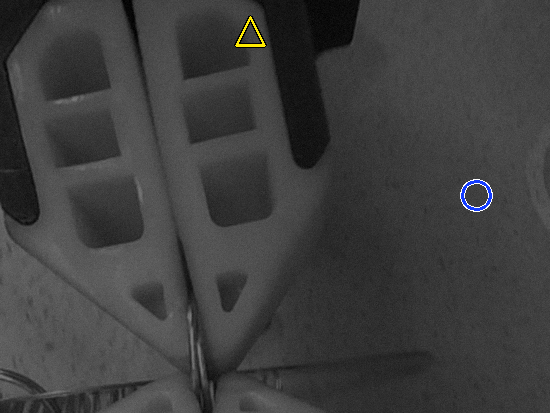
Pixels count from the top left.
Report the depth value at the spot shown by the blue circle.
442 mm
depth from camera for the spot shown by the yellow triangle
88 mm
